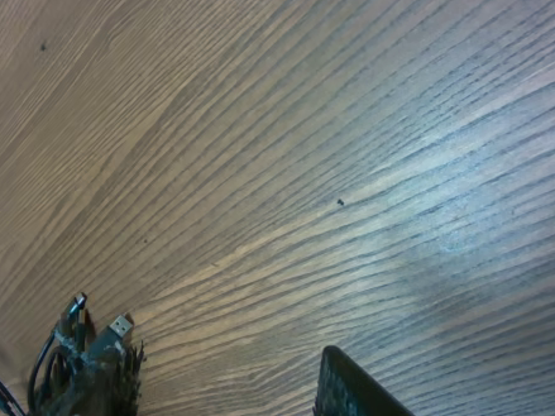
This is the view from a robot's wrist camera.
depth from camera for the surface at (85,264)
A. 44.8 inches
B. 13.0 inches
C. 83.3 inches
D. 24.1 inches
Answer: B
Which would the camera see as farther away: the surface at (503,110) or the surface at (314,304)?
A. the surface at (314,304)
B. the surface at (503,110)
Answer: A
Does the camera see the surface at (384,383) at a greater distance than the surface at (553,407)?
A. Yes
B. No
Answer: A
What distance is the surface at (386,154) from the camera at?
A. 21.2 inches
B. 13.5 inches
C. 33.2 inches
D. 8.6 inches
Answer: D
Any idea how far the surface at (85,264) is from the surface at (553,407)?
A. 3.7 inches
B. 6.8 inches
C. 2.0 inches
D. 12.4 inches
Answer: D
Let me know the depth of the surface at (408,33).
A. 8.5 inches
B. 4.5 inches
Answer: A
